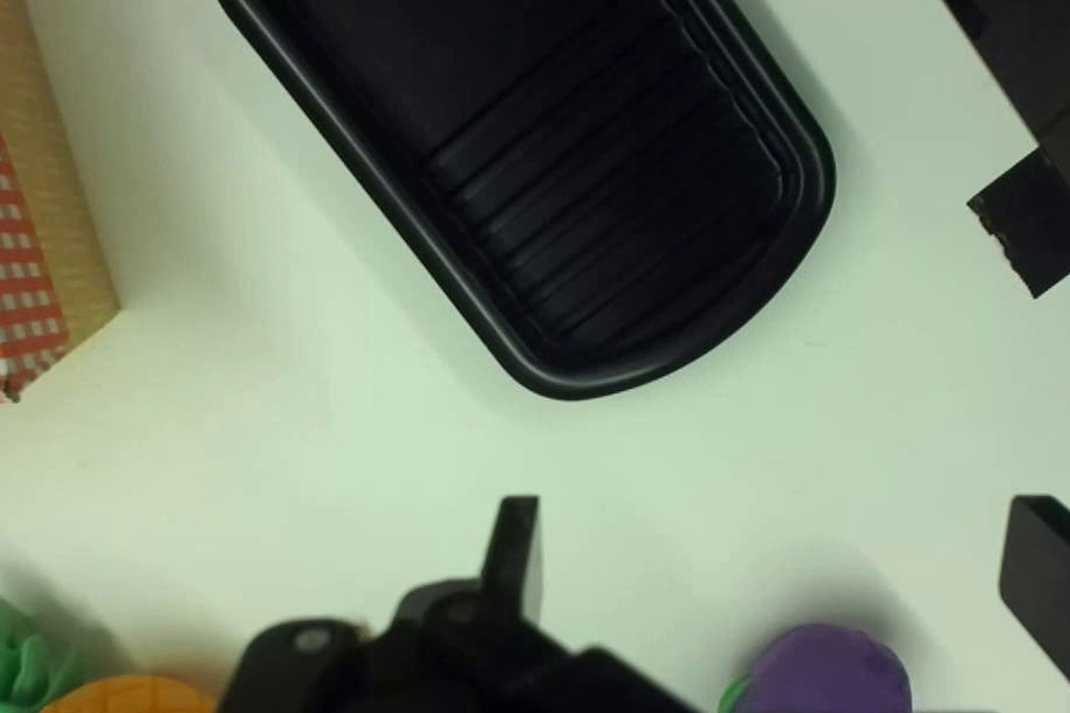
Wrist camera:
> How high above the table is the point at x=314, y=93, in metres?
0.017 m
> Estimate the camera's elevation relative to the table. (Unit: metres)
0.372 m
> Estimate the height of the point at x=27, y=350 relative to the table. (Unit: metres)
0.093 m
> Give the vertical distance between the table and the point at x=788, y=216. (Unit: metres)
0.024 m
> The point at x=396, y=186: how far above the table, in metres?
0.018 m
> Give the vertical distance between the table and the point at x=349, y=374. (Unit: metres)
0.000 m
